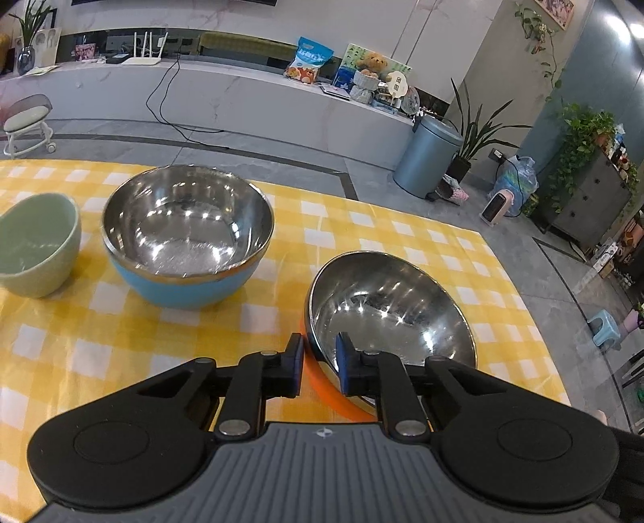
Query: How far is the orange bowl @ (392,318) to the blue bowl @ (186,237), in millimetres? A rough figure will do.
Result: Around 163 millimeters
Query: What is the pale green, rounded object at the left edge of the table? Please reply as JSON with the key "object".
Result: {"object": "bowl"}
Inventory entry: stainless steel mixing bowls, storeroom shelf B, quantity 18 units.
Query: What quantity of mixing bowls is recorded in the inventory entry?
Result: 18 units
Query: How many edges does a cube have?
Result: A cube has twelve edges.
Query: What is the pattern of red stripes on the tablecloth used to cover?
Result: It is yellow and white checked, covering a table.
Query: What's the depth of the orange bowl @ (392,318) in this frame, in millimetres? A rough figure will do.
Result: Around 206 millimeters
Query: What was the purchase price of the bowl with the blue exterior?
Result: The photo cannot show its price.
